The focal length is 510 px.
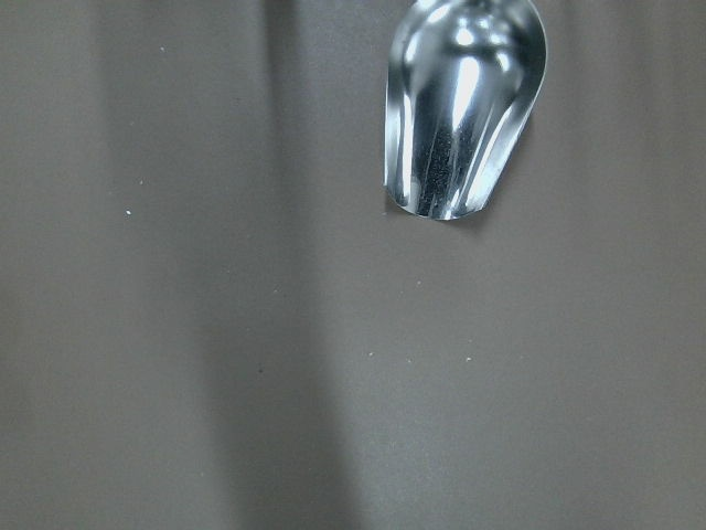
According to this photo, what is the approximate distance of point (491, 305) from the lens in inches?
13.91

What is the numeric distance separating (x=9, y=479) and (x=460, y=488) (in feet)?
1.075

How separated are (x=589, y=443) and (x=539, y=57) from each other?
259 millimetres

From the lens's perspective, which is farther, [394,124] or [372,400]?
[372,400]

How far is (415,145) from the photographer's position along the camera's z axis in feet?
1.096

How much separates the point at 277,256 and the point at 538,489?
24.4 centimetres

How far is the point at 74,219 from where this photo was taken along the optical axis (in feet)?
1.199

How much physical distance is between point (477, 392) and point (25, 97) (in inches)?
15.10

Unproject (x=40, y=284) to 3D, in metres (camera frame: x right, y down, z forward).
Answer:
(-0.227, 0.015, 0.368)

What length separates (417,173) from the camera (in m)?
0.338

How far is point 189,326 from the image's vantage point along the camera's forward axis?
1.193ft

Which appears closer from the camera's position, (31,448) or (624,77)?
(624,77)

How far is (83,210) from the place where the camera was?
1.198ft

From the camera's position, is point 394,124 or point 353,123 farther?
point 353,123

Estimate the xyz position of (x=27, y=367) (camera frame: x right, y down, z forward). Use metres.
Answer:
(-0.238, 0.075, 0.369)

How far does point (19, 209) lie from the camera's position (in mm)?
367

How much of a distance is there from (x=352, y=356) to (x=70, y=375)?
0.672ft

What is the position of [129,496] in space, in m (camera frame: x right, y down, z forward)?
(-0.162, 0.168, 0.368)

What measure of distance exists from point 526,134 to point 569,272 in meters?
0.099

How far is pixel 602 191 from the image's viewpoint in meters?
0.348

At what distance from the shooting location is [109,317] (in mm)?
366
